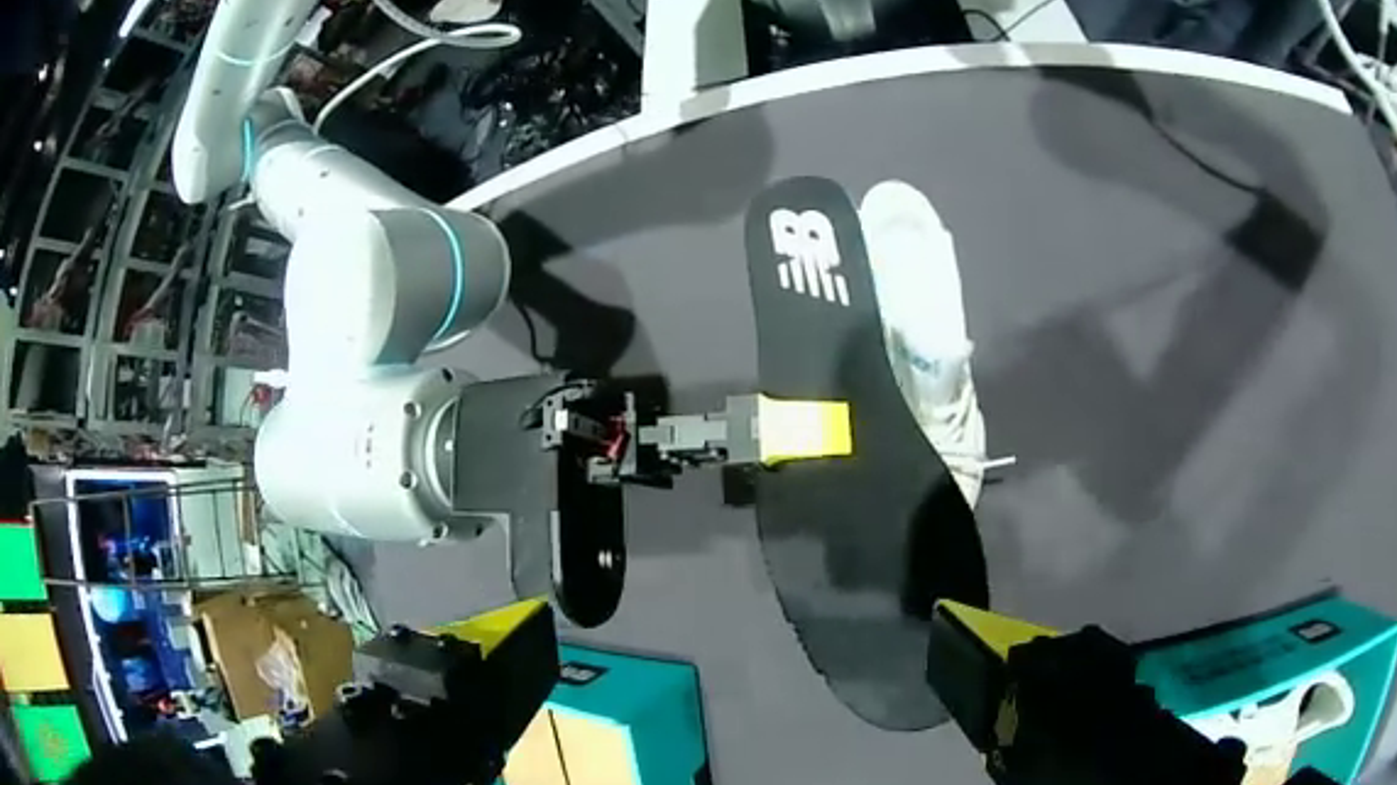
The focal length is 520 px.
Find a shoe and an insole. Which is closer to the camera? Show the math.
Shoe: at (911, 248), depth: about 36.8 cm
Insole: at (867, 534), depth: about 20.3 cm
Comparison: 20.3 < 36.8
Closer: insole
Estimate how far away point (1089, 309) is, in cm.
40.1
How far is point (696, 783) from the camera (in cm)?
45.2
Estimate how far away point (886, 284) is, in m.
0.371
